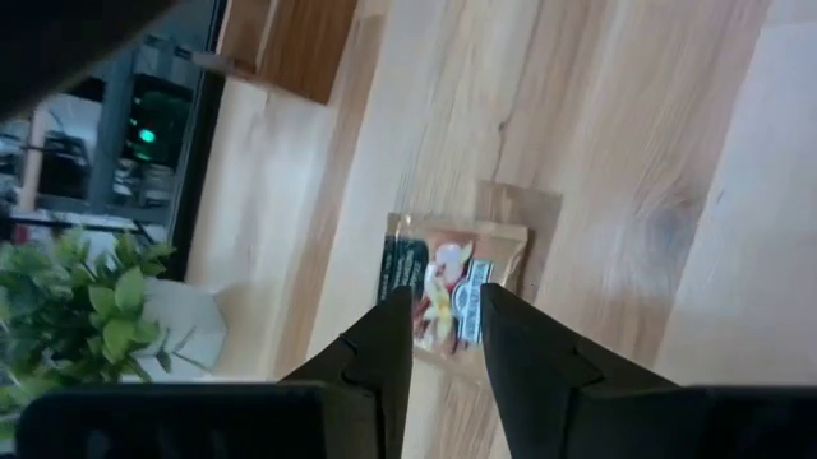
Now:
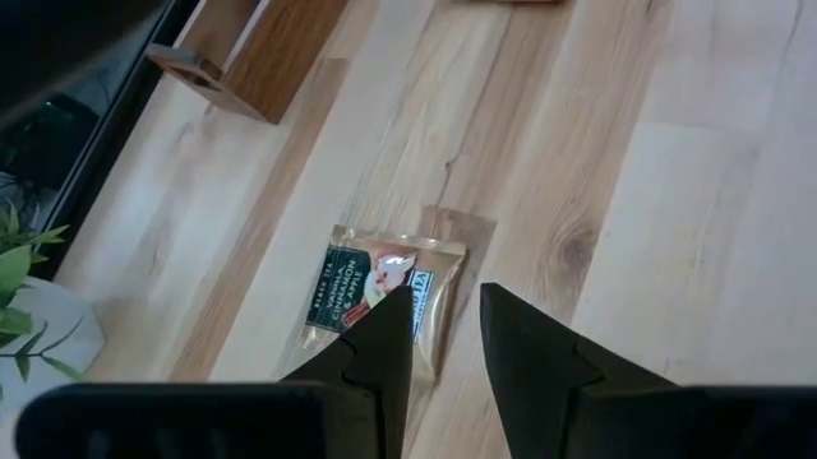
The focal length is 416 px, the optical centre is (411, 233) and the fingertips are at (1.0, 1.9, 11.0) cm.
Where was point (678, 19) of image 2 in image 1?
out of view
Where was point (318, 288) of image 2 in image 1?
[381, 282]
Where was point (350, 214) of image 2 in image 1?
[404, 197]
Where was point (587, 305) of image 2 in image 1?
[692, 293]
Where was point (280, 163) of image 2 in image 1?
[334, 146]
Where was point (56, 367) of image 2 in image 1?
[185, 364]
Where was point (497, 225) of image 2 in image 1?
[563, 199]
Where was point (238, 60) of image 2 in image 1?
[268, 49]
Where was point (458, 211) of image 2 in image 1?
[517, 185]
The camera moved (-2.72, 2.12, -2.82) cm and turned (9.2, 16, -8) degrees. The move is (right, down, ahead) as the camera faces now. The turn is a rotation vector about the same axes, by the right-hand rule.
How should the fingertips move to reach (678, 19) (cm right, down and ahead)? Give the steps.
In image 1: out of view, so can't triangulate
Depth by eye ≈ 18.2 cm
Right of the camera ≈ 11.9 cm
Down from the camera ≈ -9.5 cm
From the fingertips = (right, down, depth) − fingertips = (11.9, -9.5, 18.2) − (1.0, 1.9, 11.0) = (10.9, -11.4, 7.2) cm
Between the fingers? no
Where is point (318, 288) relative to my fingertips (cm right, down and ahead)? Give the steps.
In image 1: (381, 282)
Lens distortion: small
Corrected for the turn = (381, 282) rotated by (-9.2, -16, 8) degrees = (243, 344)
Shift in x = 243 − 318 = -75 px
Pixels from centre = 243 − 411 = -168 px
Depth = (focal length × move right − pixels from centre × move ahead) ÷ shift = (416 × (-2.72) − (-168) × (-2.82)) ÷ (-75) = (-1131.52 − 473.76) ÷ (-75) = -1605.28 ÷ (-75) = 21.4 cm
Right of the camera = (x − centre x) × depth ÷ focal length = (318 − 411) × 21.4 ÷ 416 = -4.8 cm
Down from the camera = (y − centre y) × depth ÷ focal length = (288 − 233) × 21.4 ÷ 416 = 2.8 cm
From the fingertips = (right, down, depth) − fingertips = (-4.8, 2.8, 21.4) − (1.0, 1.9, 11.0) = (-5.8, 0.9, 10.4) cm
Between the fingers? no
